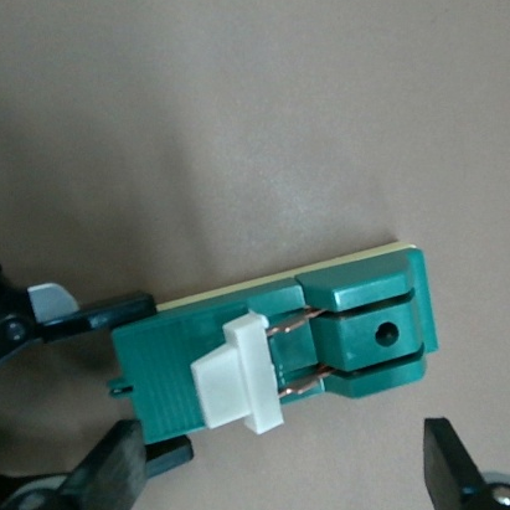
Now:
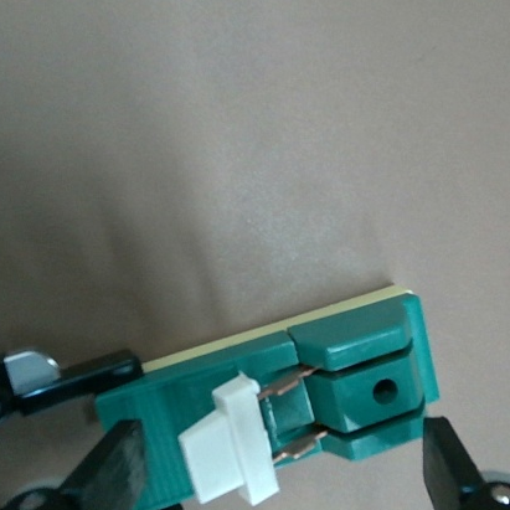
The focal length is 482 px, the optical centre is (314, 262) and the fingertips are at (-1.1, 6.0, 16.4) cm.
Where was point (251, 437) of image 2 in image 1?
[258, 369]
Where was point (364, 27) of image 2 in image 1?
out of view
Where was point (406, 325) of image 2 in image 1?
[409, 274]
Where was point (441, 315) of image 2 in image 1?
[442, 273]
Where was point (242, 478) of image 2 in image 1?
[249, 408]
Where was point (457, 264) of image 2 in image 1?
[460, 224]
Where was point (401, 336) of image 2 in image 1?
[404, 283]
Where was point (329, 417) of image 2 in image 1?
[332, 357]
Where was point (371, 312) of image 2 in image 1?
[376, 262]
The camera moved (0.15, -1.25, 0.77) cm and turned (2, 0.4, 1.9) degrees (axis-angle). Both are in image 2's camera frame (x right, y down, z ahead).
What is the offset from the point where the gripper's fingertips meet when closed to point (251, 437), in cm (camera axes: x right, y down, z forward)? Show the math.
Same point in image 1: (258, 369)
Lens distortion: small
Without the rotation = (258, 369) rotated by (-2, -0.4, -1.9) degrees = (258, 389)
Disparity in y = 389 - 437 = -48 px
Pixels from centre = 389 - 262 = 127 px
Depth = (focal length * move down - pixels from centre * move ahead) / disparity = (482 * (-1.25) - 127 * 0.77) / (-48) = (-602.5 - 97.79) / (-48) = -700.29 / (-48) = 14.6 cm
Right of the camera = (x - centre x) * depth / focal length = (251 - 314) * 14.6 / 482 = -1.9 cm
Down from the camera = (y - centre y) * depth / focal length = (437 - 262) * 14.6 / 482 = 5.3 cm
From the fingertips = (right, down, depth) - fingertips = (-1.9, 5.3, 14.6) - (-1.1, 6.0, 16.4) = (-0.8, -0.7, -1.8) cm
Between the fingers? yes
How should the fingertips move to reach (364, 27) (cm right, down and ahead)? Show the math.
Same point in image 1: out of view, so can't triangulate
Depth by eye ~ 19.3 cm
Right of the camera = (x - centre x) * depth / focal length = (364 - 314) * 19.3 / 482 = 2.0 cm
Down from the camera = (y - centre y) * depth / focal length = (27 - 262) * 19.3 / 482 = -9.4 cm
From the fingertips = (right, down, depth) - fingertips = (2.0, -9.4, 19.3) - (-1.1, 6.0, 16.4) = (3.1, -15.4, 2.9) cm
Between the fingers? no
